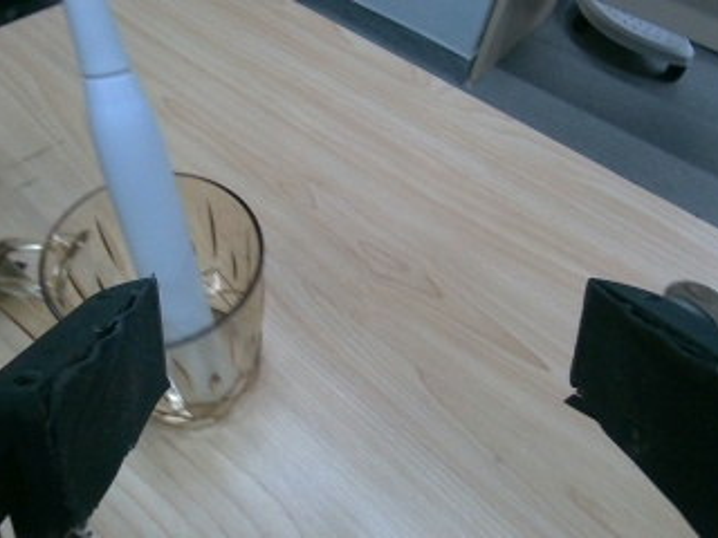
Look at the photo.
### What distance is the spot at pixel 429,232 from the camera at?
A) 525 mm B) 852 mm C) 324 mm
C

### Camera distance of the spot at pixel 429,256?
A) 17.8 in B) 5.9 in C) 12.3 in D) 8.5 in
C

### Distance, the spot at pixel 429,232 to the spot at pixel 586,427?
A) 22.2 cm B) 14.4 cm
B

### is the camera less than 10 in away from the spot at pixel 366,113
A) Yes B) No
B

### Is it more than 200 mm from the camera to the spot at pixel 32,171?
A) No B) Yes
B

